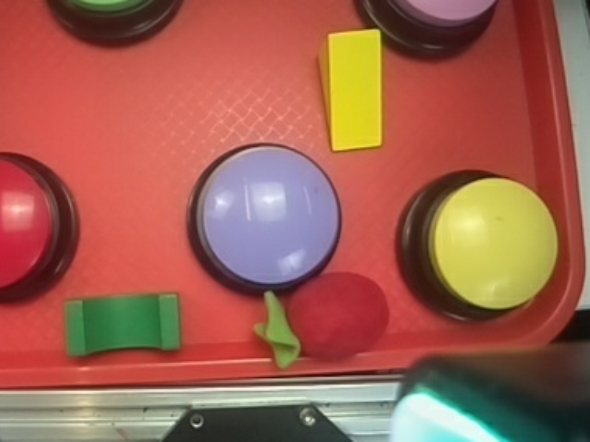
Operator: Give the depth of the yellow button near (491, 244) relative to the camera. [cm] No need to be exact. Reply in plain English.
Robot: Roughly 29 centimeters.
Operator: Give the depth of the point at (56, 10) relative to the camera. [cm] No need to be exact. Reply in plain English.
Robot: Roughly 29 centimeters.
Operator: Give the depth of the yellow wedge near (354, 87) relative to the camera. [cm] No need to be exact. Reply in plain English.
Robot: Roughly 31 centimeters.
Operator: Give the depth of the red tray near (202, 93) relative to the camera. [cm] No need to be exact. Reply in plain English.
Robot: Roughly 31 centimeters.
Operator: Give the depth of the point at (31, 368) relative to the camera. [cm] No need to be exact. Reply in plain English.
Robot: Roughly 26 centimeters.
